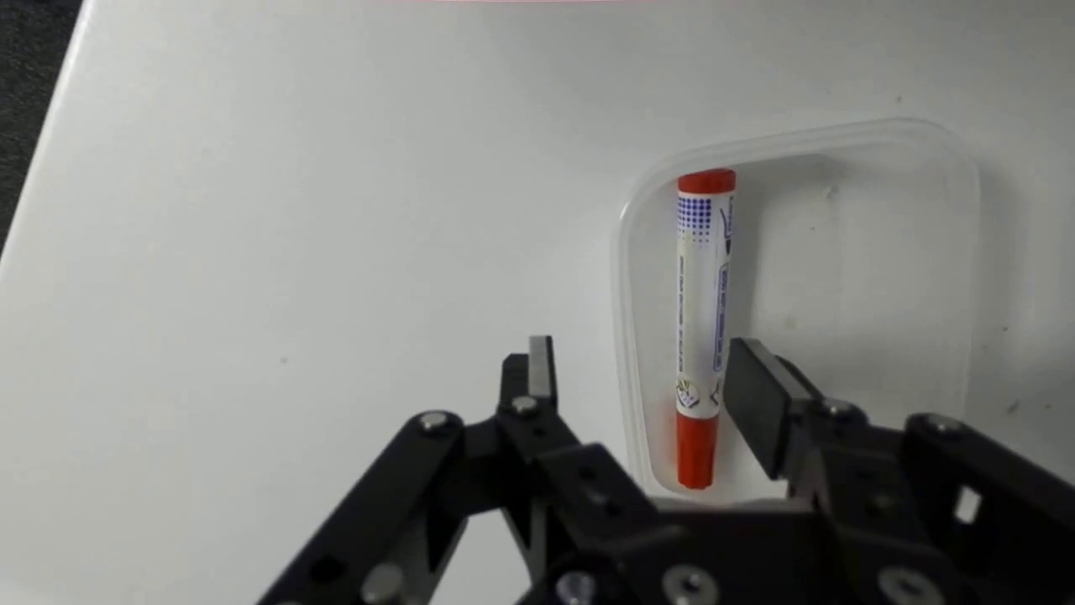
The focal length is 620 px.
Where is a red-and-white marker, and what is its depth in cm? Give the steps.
Pixel: (703, 311)
Edges: (676, 329), (723, 329)
Size in pixels = 723 − 676 = 47 px
Physical size ≈ 1.7 cm
Distance from the camera = focal length × physical size / size in pixels = 620 × 1.7 / 47 = 22.4 cm
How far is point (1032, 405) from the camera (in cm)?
25.9
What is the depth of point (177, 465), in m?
0.26
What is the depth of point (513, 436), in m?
0.12
